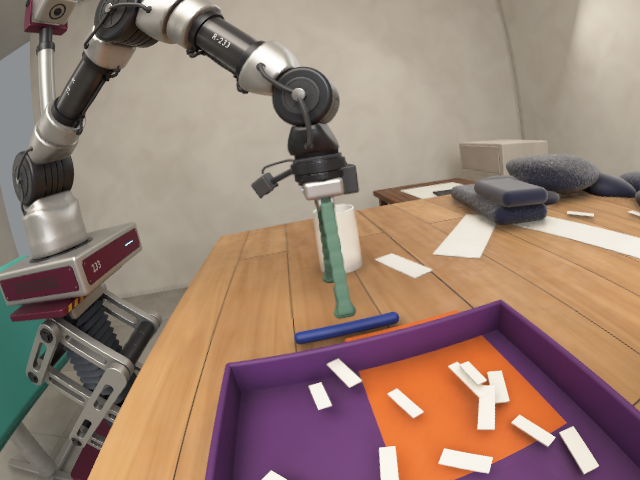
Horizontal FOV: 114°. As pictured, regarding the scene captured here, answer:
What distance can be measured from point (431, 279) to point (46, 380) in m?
0.93

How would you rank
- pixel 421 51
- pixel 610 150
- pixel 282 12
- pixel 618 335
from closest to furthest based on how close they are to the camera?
pixel 618 335 < pixel 610 150 < pixel 282 12 < pixel 421 51

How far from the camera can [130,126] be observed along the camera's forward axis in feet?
7.51

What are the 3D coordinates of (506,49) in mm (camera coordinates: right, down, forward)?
(1890, -1931, 2461)

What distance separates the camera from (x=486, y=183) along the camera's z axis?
85.4 centimetres

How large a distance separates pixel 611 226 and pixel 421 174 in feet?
7.14

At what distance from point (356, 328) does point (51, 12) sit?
1.07 metres

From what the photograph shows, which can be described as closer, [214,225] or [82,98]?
[82,98]

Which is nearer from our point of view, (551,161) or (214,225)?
(551,161)

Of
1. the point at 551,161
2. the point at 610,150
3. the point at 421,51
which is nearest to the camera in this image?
the point at 551,161

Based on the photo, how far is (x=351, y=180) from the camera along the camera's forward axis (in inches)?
15.36

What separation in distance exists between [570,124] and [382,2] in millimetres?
1949

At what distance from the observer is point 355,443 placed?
0.26m

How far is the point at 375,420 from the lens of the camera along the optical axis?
28.5 centimetres

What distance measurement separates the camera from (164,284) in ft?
8.89

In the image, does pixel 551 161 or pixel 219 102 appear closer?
pixel 551 161

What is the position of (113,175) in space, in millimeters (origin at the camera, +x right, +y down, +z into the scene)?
(-1819, -568, 2380)

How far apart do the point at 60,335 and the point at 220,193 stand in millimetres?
2161

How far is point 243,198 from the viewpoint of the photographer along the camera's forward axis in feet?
8.51

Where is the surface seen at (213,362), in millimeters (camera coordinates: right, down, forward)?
(-157, 181, 432)

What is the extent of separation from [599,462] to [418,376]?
8.90 inches

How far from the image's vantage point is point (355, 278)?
0.64 m

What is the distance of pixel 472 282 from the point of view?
533 mm
